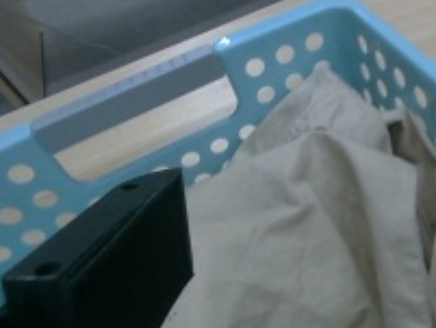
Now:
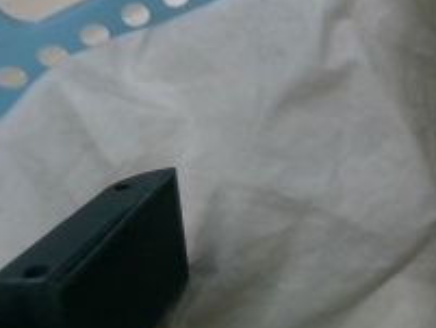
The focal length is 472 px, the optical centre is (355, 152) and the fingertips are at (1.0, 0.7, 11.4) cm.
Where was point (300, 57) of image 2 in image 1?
[277, 206]
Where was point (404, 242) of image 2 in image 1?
[343, 323]
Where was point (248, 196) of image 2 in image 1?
[241, 290]
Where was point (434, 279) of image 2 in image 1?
out of view
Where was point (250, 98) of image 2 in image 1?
[246, 232]
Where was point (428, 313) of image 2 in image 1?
out of view
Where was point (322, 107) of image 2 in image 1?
[292, 234]
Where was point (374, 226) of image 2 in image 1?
[323, 312]
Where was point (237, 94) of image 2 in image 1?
[237, 231]
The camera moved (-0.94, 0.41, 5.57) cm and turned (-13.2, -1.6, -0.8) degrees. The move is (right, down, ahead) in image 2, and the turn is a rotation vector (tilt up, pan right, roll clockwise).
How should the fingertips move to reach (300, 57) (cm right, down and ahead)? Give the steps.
Match in image 1: (277, 206)
Lens distortion: small
With the camera's turn undone = (277, 206) rotated by (13.2, 1.6, 0.8) degrees = (291, 96)
Shift in y = 96 - 57 = 39 px
Pixels from centre = 96 - 152 = -56 px
Depth = (focal length × move down - pixels from centre × move ahead) / shift = (472 × 0.41 - (-56) × 5.57) / 39 = (193.52 - (-311.92)) / 39 = 505.44 / 39 = 13.0 cm
Right of the camera = (x - centre x) × depth / focal length = (300 - 355) × 13.0 / 472 = -1.5 cm
Down from the camera = (y - centre y) × depth / focal length = (57 - 152) × 13.0 / 472 = -2.6 cm
Offset = (right, down, depth) - fingertips = (-1.5, -2.6, 13.0) - (1.0, 0.7, 11.4) = (-2.5, -3.3, 1.6) cm
Between the fingers? no
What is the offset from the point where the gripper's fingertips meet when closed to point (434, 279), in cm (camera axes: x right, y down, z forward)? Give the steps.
Match in image 1: out of view, so can't triangulate
Depth by eye ≈ 10.8 cm
Right of the camera = (x - centre x) × depth / focal length = (434 - 355) × 10.8 / 472 = 1.8 cm
Down from the camera = (y - centre y) × depth / focal length = (279 - 152) × 10.8 / 472 = 2.9 cm
Offset = (right, down, depth) - fingertips = (1.8, 2.9, 10.8) - (1.0, 0.7, 11.4) = (0.8, 2.2, -0.6) cm
Between the fingers? no
